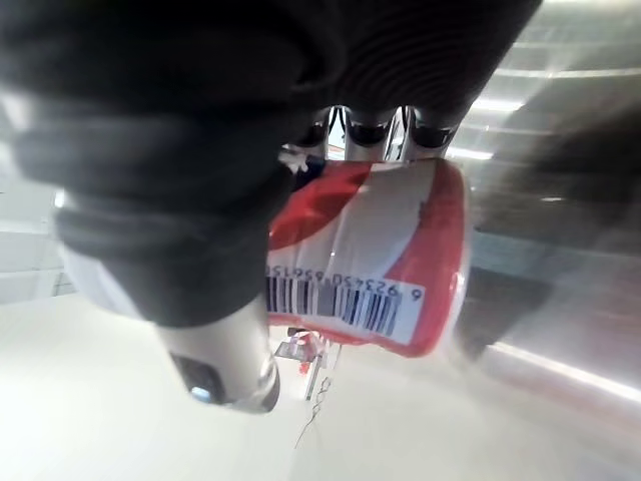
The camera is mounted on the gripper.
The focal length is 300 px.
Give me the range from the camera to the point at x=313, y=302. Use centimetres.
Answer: 10.1
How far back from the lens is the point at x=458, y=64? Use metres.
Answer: 0.068
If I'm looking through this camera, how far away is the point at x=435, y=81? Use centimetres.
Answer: 7.3
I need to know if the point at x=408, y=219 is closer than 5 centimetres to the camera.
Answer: No.
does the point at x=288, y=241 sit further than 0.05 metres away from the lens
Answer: Yes.
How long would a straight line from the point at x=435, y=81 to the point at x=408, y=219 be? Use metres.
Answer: 0.039
